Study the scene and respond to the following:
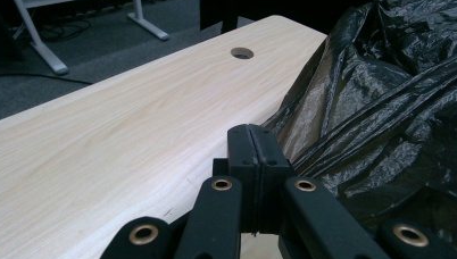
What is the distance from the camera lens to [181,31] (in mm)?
2004

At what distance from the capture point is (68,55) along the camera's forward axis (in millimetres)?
1628

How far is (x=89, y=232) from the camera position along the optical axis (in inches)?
9.66

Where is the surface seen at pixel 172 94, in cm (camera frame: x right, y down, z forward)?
(-9.3, -5.7, 40.5)

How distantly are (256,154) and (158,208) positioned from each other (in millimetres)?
215

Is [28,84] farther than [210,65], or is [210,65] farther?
[28,84]

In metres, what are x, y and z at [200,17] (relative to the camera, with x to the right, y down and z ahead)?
(-0.181, -0.727, 1.593)

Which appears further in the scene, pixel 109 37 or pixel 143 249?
pixel 109 37

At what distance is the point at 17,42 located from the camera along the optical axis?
5.511 ft

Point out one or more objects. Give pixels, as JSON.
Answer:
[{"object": "bag", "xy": [383, 106]}]

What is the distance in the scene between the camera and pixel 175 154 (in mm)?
323

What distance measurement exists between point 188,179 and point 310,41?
0.469m

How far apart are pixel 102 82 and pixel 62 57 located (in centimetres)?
154.8

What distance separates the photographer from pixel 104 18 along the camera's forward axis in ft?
6.700

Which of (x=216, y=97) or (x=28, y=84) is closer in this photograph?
(x=216, y=97)

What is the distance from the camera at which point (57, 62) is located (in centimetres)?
148.9

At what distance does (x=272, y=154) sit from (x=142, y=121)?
0.304 meters

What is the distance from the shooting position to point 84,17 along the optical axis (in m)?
2.017
